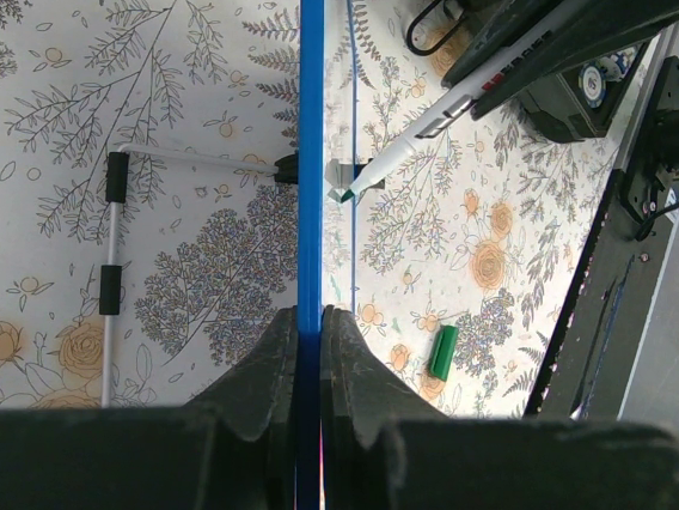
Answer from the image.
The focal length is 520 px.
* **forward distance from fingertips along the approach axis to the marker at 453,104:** 83 millimetres
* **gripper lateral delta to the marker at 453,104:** right 50 millimetres
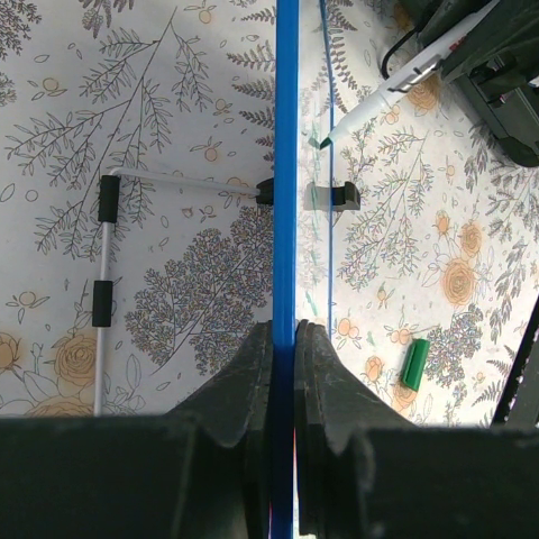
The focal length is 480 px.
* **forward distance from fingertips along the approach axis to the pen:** 117 millimetres
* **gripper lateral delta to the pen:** right 54 millimetres
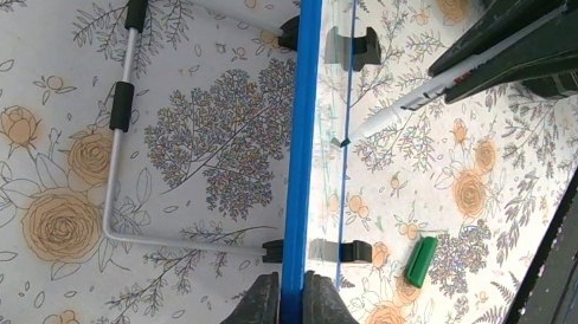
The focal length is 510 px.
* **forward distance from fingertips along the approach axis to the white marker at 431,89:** 139 millimetres
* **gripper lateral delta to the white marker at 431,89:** right 68 millimetres
